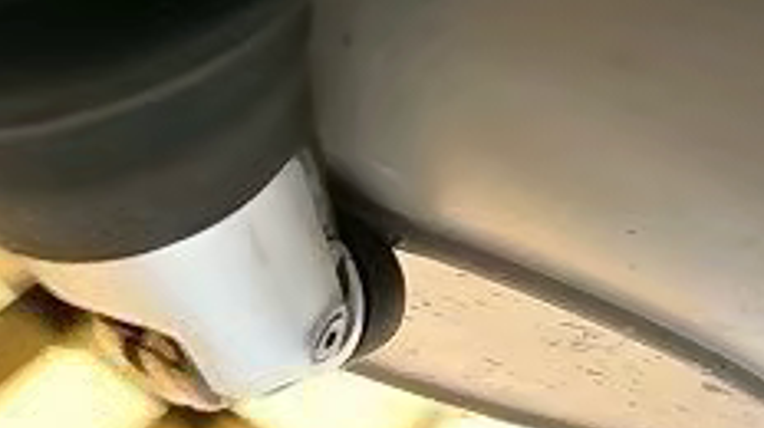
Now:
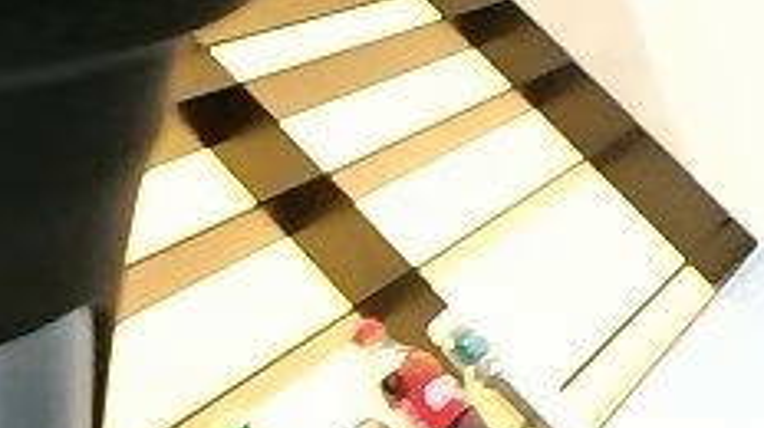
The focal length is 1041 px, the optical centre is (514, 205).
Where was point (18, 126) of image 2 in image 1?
on the gripper
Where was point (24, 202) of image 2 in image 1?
on the gripper
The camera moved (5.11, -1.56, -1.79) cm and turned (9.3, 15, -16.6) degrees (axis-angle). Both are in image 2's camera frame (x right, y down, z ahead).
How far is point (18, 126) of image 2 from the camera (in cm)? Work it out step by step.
Match in image 1: it moves with the camera, so can't triangulate
Estimated depth ≈ 5.8 cm
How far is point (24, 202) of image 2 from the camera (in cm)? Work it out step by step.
Match in image 1: it moves with the camera, so can't triangulate
Estimated depth ≈ 6.1 cm
